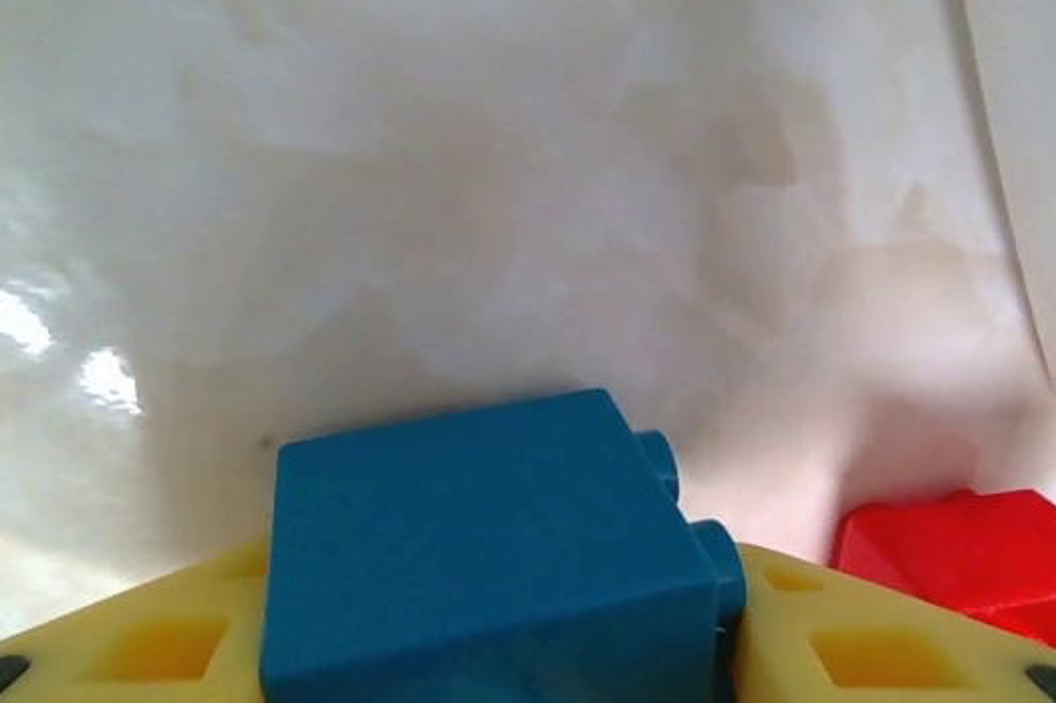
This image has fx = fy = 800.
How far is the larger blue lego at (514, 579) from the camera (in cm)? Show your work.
True size ~ 4.4 cm
Edges: (269, 579), (742, 579)
Size in pixels = 742 - 269 = 473 px
Depth = focal length * true size / size in pixels = 800 * 4.4 / 473 = 7.4 cm
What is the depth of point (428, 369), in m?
0.094
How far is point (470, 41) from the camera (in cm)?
8.2
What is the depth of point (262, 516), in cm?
9.7
